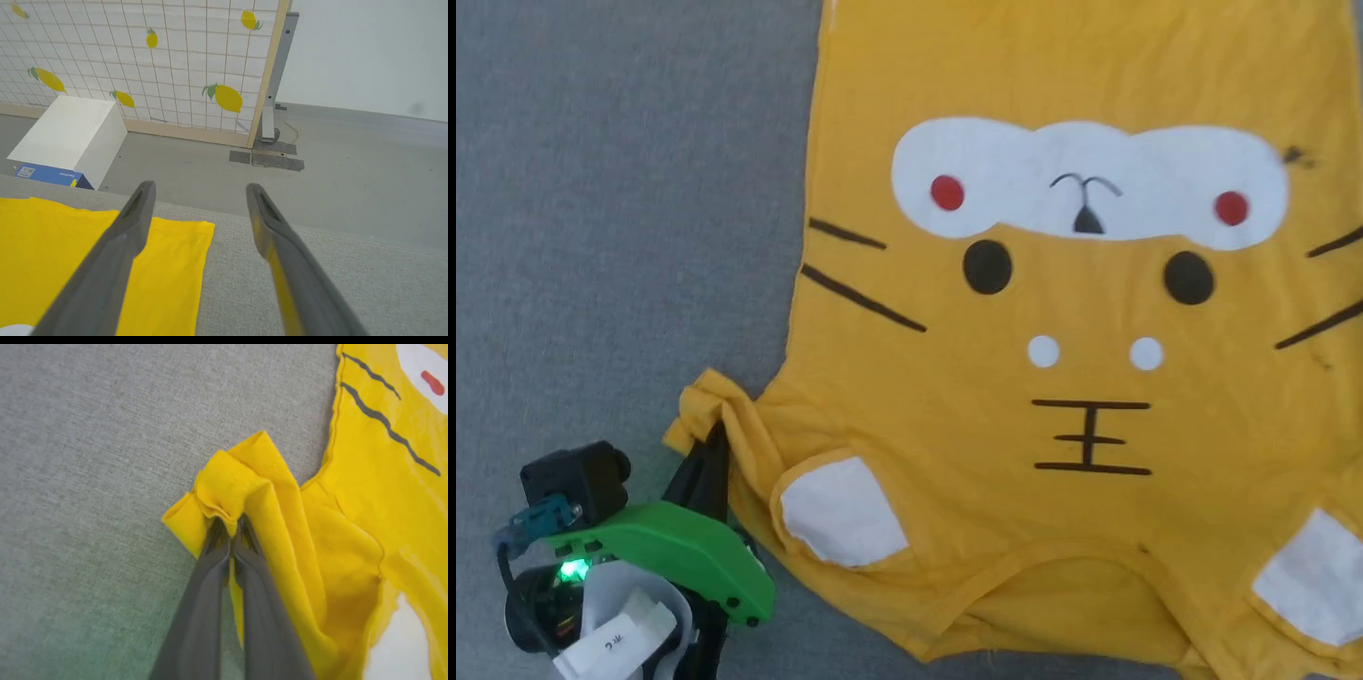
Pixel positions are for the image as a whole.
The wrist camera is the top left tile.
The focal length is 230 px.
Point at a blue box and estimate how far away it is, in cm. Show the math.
Location: (48, 176)
Opposite edges: (17, 169), (88, 181)
Span in the image = sqrt((88 - 17)^2 + (181 - 169)^2) = 72 px
True span: about 19.0 cm
Depth = focal length * true span / span in the image = 230 * 19.0 / 72 = 60.7 cm
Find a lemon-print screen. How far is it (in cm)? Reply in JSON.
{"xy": [128, 60], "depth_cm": 63.3}
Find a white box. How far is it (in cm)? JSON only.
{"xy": [71, 133], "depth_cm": 68.7}
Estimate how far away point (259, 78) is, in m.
0.596
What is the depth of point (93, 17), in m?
0.555
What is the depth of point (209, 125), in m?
0.765
